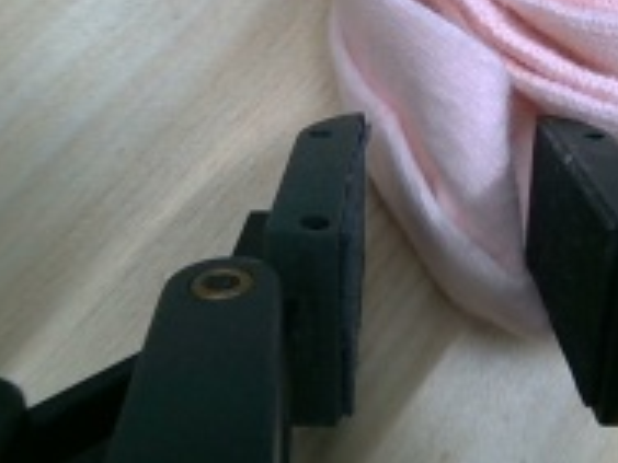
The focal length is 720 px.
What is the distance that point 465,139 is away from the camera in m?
0.085

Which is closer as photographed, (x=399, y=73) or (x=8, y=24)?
(x=399, y=73)

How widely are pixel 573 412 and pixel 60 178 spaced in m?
0.088

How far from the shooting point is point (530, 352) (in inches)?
4.56

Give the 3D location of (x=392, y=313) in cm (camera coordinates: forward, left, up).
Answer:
(11.4, -1.4, -1.3)

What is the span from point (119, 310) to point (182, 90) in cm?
3.6

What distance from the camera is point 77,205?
11.0cm

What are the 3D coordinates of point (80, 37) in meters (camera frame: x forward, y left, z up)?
(0.116, 0.036, 0.031)

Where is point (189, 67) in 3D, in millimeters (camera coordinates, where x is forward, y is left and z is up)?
(117, 19, 27)

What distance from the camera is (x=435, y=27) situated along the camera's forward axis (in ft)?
0.278

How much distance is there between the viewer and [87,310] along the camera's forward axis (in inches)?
4.24

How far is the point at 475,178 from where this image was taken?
0.085 metres

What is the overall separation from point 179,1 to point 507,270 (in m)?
0.070

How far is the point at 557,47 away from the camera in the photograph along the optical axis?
8.6cm

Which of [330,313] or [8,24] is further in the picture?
[8,24]

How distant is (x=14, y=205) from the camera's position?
0.109 metres

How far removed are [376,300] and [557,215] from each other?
42 millimetres

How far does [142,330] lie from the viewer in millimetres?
108

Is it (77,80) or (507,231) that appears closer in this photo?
(507,231)

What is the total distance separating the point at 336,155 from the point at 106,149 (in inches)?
1.76

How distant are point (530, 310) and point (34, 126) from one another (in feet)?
0.254
